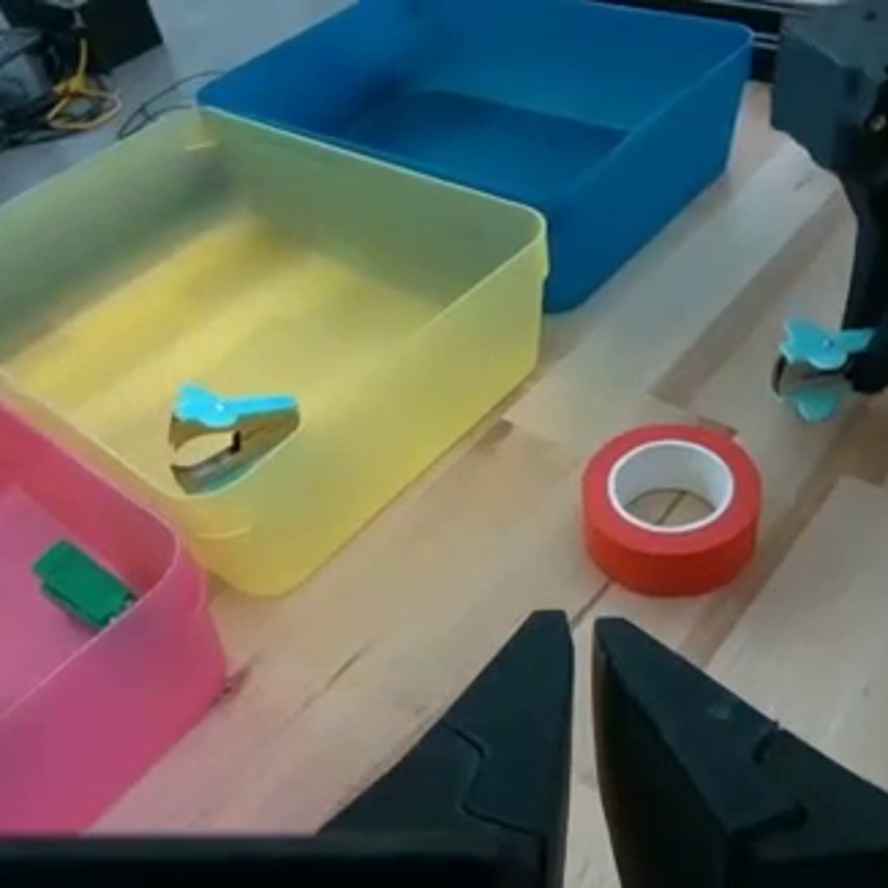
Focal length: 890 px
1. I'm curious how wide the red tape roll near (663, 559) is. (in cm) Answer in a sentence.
The span of the red tape roll near (663, 559) from edge to edge is 5.8 centimeters.
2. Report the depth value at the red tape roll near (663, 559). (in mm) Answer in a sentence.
Relative to the camera, the red tape roll near (663, 559) sits at a depth of 292 millimeters.
